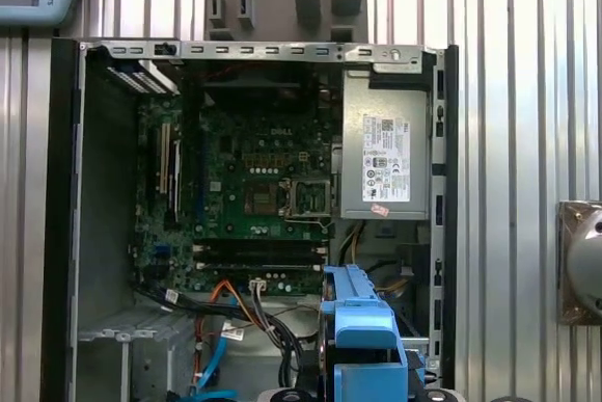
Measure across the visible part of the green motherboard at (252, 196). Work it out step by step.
Actual size ~ 24.2 cm
Opposite edges: (137, 192), (331, 200)
Size in pixels = sqrt((331 - 137)**2 + (200 - 192)**2) = 194 px
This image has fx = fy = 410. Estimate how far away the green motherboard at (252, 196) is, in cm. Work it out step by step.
Distance from the camera = focal length * actual size / size in pixels = 410 * 24.2 / 194 = 51.1 cm
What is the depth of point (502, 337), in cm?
53.1
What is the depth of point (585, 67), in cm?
54.0
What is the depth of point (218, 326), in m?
0.467
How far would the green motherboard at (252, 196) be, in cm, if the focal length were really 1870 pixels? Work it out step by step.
Distance from the camera = focal length * actual size / size in pixels = 1870 * 24.2 / 194 = 233.3 cm
